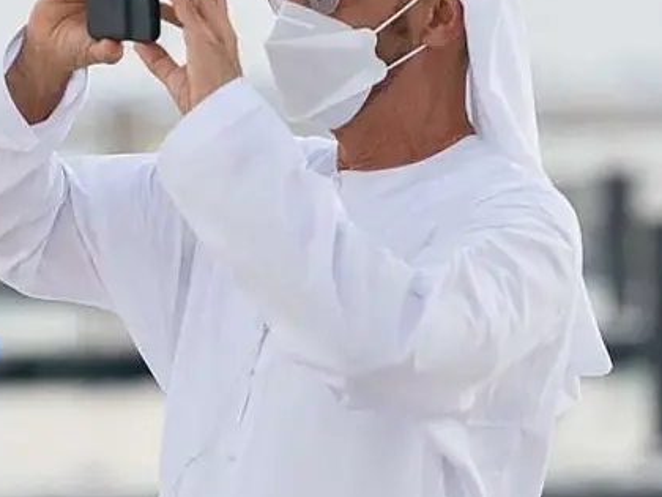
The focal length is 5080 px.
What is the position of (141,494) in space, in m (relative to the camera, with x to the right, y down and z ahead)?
(-0.47, 0.61, 12.68)

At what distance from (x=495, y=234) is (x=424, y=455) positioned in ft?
0.72

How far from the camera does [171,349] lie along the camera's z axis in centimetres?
506

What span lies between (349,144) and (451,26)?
156 mm

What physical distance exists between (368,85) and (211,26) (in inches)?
7.4

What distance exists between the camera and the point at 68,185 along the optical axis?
203 inches

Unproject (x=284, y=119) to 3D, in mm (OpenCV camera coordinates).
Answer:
(-42, -116, 4550)

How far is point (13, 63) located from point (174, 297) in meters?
0.28

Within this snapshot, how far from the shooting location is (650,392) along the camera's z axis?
47.2 ft

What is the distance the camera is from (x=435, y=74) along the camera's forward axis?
4.71 metres

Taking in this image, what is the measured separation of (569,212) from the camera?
4642mm

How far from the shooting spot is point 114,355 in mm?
18952

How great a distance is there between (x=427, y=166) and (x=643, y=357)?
11.6m

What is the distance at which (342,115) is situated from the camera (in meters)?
4.60

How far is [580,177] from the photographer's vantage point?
20879 mm

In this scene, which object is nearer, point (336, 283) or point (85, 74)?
point (336, 283)

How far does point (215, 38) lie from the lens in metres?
4.39

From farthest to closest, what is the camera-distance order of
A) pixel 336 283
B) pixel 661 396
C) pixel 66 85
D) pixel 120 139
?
pixel 120 139 > pixel 661 396 > pixel 66 85 > pixel 336 283

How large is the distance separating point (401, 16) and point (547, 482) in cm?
809

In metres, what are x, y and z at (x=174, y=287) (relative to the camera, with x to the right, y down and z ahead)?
(-0.16, 0.04, 5.04)

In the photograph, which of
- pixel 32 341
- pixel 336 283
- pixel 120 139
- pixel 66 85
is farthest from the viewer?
pixel 32 341

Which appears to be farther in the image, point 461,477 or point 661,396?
point 661,396
